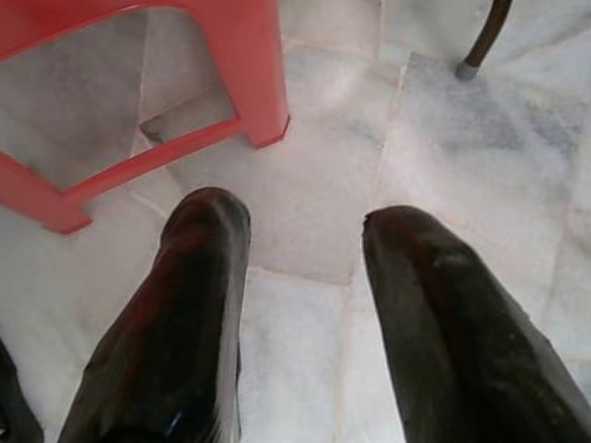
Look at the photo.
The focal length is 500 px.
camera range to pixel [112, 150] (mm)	617
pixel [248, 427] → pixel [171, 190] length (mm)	309
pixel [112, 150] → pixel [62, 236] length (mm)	123
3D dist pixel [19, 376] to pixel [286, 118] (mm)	451
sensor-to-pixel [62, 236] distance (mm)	606
